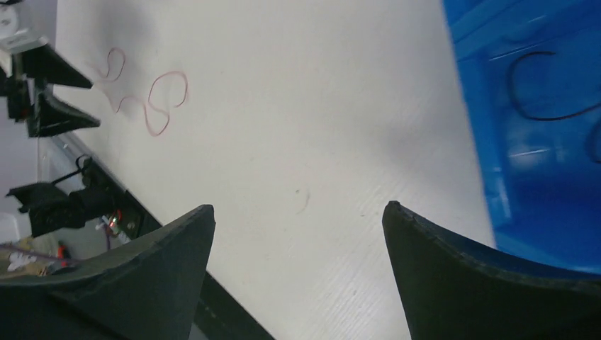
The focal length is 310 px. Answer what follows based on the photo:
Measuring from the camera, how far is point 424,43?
0.274m

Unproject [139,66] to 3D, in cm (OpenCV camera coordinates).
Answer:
(-25.0, -15.9, 48.0)

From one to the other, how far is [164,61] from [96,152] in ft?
0.972

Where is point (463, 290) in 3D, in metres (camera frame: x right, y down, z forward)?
(0.042, 0.031, 0.076)

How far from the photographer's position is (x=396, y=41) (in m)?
0.286

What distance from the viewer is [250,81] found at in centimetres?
37.8

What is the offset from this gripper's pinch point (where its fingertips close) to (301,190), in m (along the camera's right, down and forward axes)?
(0.005, 0.010, 0.226)

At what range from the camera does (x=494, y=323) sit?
6.4cm

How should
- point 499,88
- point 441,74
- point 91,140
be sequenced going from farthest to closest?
point 91,140 > point 441,74 > point 499,88

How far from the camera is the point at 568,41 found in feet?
0.731

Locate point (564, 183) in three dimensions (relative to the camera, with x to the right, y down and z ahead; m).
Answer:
(0.215, 0.013, 0.242)

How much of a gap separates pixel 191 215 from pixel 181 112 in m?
0.368

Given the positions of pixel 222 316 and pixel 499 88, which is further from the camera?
pixel 222 316

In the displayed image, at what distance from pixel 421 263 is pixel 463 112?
0.701 feet

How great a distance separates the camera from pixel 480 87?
0.213 metres

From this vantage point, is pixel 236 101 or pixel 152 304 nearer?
pixel 152 304

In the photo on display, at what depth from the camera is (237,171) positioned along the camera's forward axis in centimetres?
42.2

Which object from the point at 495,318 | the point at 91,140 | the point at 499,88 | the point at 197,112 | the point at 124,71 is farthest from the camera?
the point at 91,140

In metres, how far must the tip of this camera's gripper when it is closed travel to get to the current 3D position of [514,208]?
0.179

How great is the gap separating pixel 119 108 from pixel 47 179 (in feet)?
1.372

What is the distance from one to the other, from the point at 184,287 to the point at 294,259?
31.0 cm

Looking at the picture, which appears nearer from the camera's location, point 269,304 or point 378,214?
point 378,214

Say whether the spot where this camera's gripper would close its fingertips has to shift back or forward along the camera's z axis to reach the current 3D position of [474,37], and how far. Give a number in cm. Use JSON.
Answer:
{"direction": "forward", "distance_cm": 4.1}

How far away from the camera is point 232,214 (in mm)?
447

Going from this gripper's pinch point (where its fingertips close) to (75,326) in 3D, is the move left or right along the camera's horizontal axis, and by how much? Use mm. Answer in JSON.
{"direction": "left", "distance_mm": 41}

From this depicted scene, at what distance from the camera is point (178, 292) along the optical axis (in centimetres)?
10.4

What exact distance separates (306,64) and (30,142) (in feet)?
2.535
